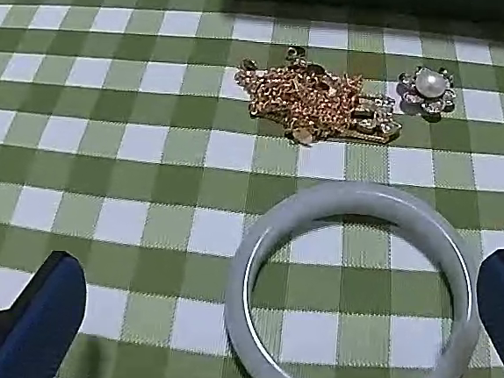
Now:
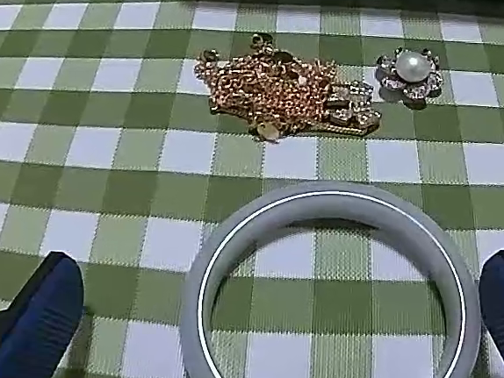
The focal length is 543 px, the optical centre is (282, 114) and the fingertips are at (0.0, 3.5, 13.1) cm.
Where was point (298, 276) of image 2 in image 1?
[328, 263]
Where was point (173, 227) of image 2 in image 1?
[218, 217]
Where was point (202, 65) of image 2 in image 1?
[242, 73]
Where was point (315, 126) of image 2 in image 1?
[344, 133]
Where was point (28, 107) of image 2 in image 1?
[79, 103]
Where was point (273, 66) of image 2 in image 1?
[307, 77]
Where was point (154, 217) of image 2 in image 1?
[201, 208]
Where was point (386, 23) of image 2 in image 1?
[407, 42]
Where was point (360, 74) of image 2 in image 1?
[383, 88]
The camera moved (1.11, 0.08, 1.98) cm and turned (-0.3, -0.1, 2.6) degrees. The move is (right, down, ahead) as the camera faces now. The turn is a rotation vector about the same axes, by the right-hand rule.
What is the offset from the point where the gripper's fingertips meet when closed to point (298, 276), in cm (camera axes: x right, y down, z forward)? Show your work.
Match in image 1: (328, 263)
Lens distortion: small
With the camera's turn undone = (328, 263) rotated by (0.3, 0.1, -2.6) degrees = (336, 258)
Parallax in x = 336 - 298 = 38 px
Pixels from centre = 336 - 282 = 54 px
Depth = (focal length * move right - pixels from centre * move ahead) / parallax = (543 * 1.11 - 54 * 1.98) / 38 = (602.73 - 106.92) / 38 = 495.81 / 38 = 13.0 cm
Right of the camera = (x - centre x) * depth / focal length = (298 - 282) * 13.0 / 543 = 0.4 cm
Down from the camera = (y - centre y) * depth / focal length = (276 - 114) * 13.0 / 543 = 3.9 cm
Offset = (right, down, depth) - fingertips = (0.4, 3.9, 13.0) - (0.0, 3.5, 13.1) = (0.4, 0.4, -0.1) cm
Would closing now pinch that exact spot? yes
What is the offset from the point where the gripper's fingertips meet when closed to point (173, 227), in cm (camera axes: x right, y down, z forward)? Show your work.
Match in image 1: (218, 217)
Lens distortion: small
With the camera's turn undone = (218, 217) rotated by (0.3, 0.1, -2.6) degrees = (224, 217)
Parallax in x = 224 - 173 = 51 px
Pixels from centre = 224 - 282 = -58 px
Depth = (focal length * move right - pixels from centre * move ahead) / parallax = (543 * 1.11 - (-58) * 1.98) / 51 = (602.73 - (-114.84)) / 51 = 717.57 / 51 = 14.1 cm
Right of the camera = (x - centre x) * depth / focal length = (173 - 282) * 14.1 / 543 = -2.8 cm
Down from the camera = (y - centre y) * depth / focal length = (227 - 114) * 14.1 / 543 = 2.9 cm
Offset = (right, down, depth) - fingertips = (-2.8, 2.9, 14.1) - (0.0, 3.5, 13.1) = (-2.8, -0.6, 1.0) cm
Would closing now pinch that exact spot? maybe
